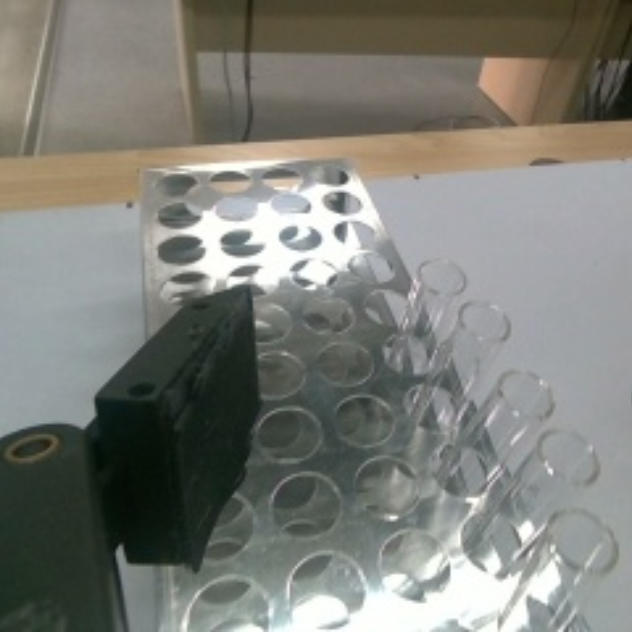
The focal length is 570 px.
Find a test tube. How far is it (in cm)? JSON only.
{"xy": [572, 549], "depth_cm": 11.7}
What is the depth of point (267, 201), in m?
0.255
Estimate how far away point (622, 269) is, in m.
0.382
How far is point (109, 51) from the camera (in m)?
2.132
